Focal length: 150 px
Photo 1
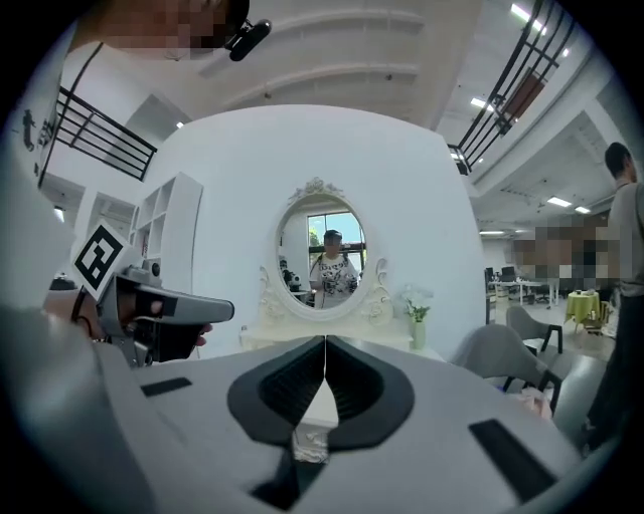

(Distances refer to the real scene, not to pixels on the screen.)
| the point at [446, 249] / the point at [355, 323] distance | 58.9 centimeters |
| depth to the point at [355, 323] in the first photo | 65.5 centimeters |
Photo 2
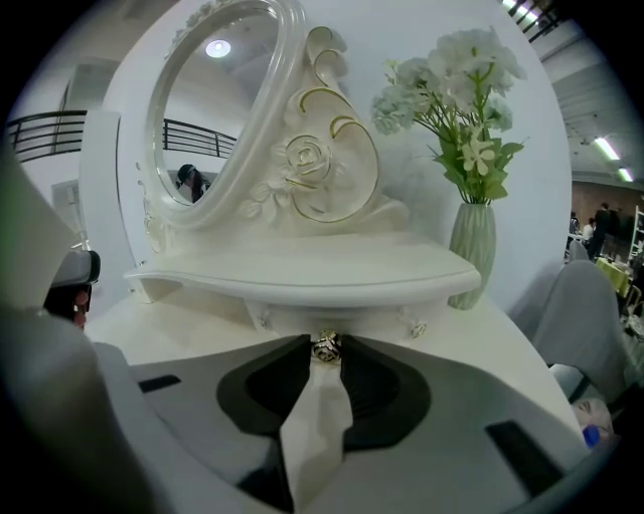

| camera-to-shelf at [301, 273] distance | 9.4 centimeters |
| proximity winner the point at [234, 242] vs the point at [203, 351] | the point at [203, 351] |
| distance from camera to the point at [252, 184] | 19.9 centimeters |
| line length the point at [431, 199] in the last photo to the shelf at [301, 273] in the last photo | 21.7 centimeters |
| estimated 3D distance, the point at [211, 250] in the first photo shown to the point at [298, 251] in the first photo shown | 65.0 centimeters |
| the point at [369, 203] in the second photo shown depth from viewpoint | 17.0 centimeters |
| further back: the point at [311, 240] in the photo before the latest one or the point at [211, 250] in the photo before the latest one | the point at [211, 250] in the photo before the latest one |
